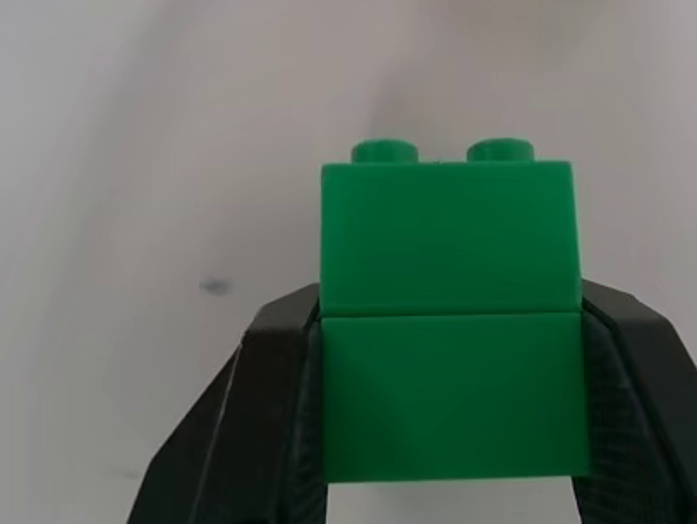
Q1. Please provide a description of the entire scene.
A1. Two green plastic blocks, stacked one upon the other, are positioned between the two black fingers of a gripper. Two round studs are visible along the top edge of the upper block. The background is a pale, whitish surface with a small dark smudge to the left.

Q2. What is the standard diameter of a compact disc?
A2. A standard compact disc has a diameter of 120 millimetres.

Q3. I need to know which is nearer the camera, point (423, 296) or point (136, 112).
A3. point (423, 296)

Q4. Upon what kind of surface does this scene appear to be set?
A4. A plain, pale surface with faint marks

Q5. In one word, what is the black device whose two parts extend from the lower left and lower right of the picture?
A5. Gripper

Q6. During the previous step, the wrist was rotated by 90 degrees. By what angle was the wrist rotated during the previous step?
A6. The wrist was rotated by 90 degrees.

